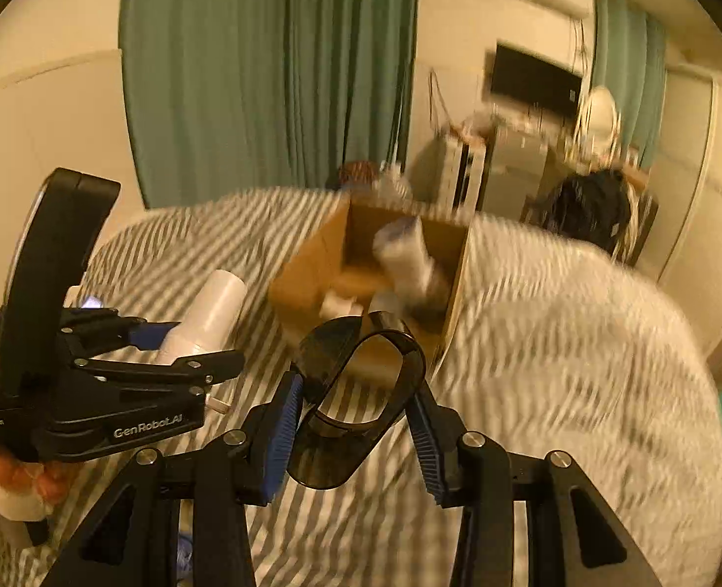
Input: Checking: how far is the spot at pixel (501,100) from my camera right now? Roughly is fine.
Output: 1.73 meters
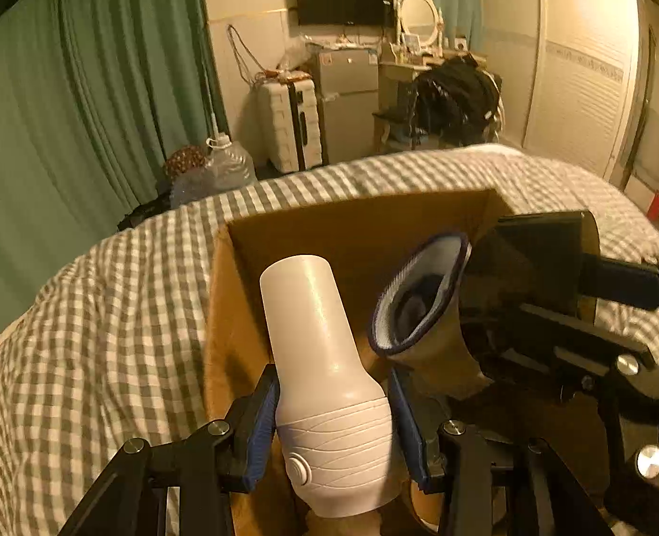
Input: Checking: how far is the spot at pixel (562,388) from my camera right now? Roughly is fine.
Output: 0.06 meters
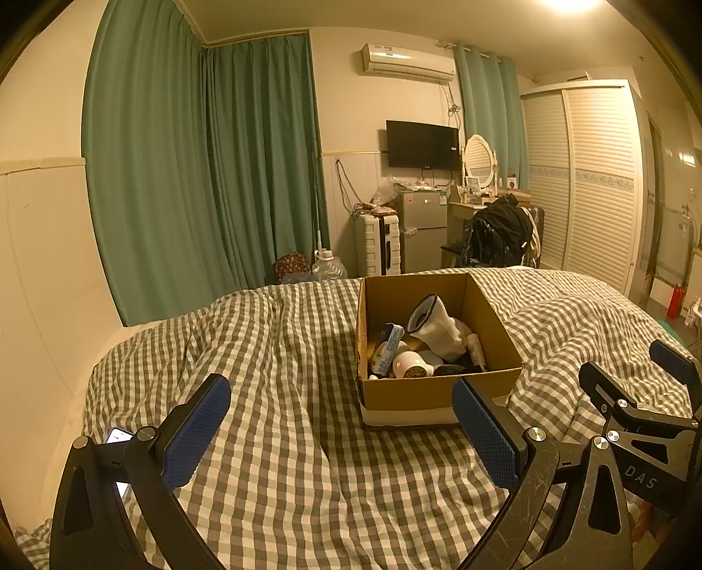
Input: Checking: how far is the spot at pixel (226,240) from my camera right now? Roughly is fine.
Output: 2.14 meters
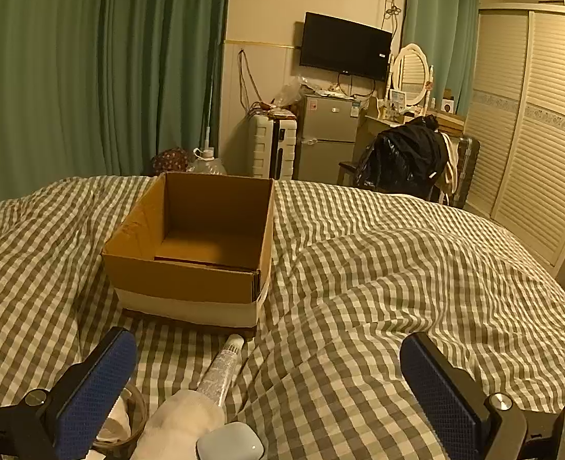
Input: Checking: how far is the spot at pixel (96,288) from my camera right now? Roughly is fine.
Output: 0.39 meters
